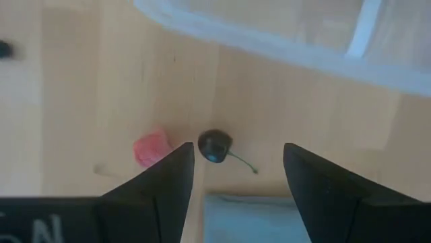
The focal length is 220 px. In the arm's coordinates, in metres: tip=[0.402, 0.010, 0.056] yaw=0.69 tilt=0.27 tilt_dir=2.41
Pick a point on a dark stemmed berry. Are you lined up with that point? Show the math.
Dark stemmed berry: pixel (216, 146)
Going straight down, the gripper lands at: (233, 139)
Gap right in the picture: about -0.012 m
Gap up in the picture: about -0.004 m
Picture right, in the arm's axes = (cos(yaw), sin(yaw)) = (cos(0.69), sin(0.69)) = (0.771, 0.637)
Picture up, in the arm's axes = (-sin(yaw), cos(yaw)) = (-0.637, 0.771)
Move = gap right * picture right + gap up * picture up = -0.012 * (0.771, 0.637) + (-0.004) * (-0.637, 0.771) = (-0.007, -0.011) m
New position = tip + move = (0.402, 0.010) + (-0.007, -0.011) = (0.395, -0.001) m
Distance to move = sqrt((-0.007)^2 + (-0.011)^2) = 0.013 m
Lined up (within 0.02 m)? 0.013 < 0.02, so yes
